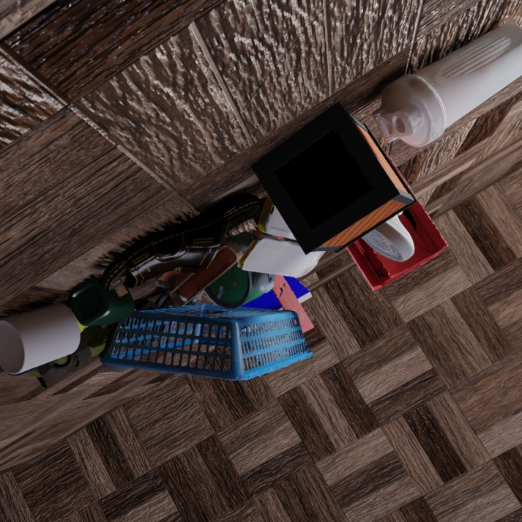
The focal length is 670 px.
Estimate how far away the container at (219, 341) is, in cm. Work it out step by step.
Edge pixels: (109, 337), (311, 353)
True size parallel to the image plane ~ 35.5 cm
Size in the image = sqrt((311 - 109)**2 + (353 - 337)**2) = 203 px
Distance from the camera = focal length * true size / size in the image = 670 * 35.5 / 203 = 117.2 cm
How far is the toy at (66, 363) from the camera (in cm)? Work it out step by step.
Edge pixels: (39, 383), (107, 330)
True size parallel to the image plane ~ 14.5 cm
Size in the image = sqrt((107 - 39)**2 + (383 - 330)**2) = 86 px
Distance from the camera = focal length * true size / size in the image = 670 * 14.5 / 86 = 113.0 cm
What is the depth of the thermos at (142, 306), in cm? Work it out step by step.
Edge pixels: (153, 297), (113, 372)
True size parallel to the image plane ~ 17.3 cm
Size in the image = sqrt((153 - 113)**2 + (372 - 297)**2) = 85 px
Distance from the camera = focal length * true size / size in the image = 670 * 17.3 / 85 = 136.4 cm
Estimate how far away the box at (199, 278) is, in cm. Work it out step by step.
Edge pixels: (168, 293), (241, 252)
True size parallel to the image plane ~ 14.1 cm
Size in the image = sqrt((241 - 168)**2 + (293 - 252)**2) = 84 px
Distance from the camera = focal length * true size / size in the image = 670 * 14.1 / 84 = 112.5 cm
